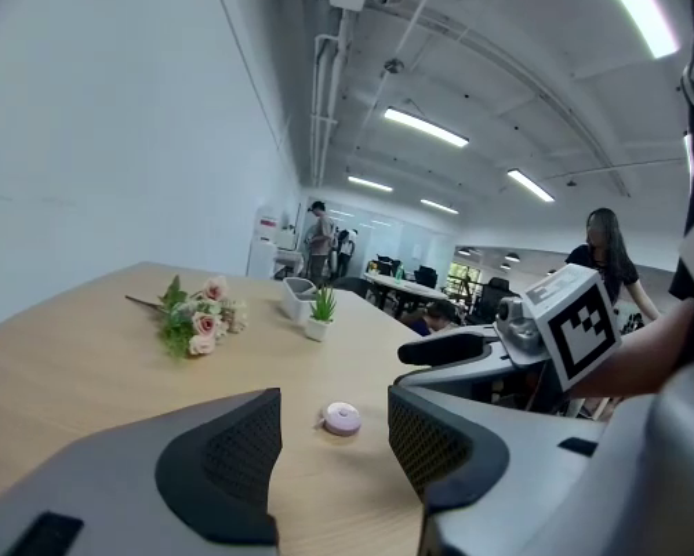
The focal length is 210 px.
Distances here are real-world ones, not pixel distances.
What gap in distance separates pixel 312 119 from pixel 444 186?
12.403 feet

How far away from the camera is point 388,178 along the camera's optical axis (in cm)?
494.3

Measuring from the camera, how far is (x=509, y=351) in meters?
0.145

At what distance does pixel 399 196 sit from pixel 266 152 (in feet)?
11.799

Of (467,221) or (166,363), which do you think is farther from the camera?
(467,221)

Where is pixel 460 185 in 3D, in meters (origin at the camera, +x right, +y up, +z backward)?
(2.964, 2.422, -4.897)

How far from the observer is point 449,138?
2.482m

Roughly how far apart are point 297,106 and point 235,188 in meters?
2.280

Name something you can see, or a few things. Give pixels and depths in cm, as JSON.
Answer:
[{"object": "tape measure", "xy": [341, 417], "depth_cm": 22.3}]

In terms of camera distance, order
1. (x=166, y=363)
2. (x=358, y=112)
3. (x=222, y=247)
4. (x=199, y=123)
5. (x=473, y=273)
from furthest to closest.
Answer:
(x=473, y=273) → (x=358, y=112) → (x=222, y=247) → (x=199, y=123) → (x=166, y=363)

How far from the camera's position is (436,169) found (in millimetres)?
4618

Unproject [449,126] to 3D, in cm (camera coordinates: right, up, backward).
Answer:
(184.5, 271.6, -309.8)

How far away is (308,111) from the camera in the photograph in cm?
288.9

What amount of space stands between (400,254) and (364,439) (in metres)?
4.812

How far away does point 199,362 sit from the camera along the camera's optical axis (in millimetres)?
258

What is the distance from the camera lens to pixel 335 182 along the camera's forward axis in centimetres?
495.5

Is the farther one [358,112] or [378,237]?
[378,237]

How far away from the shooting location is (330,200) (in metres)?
4.933
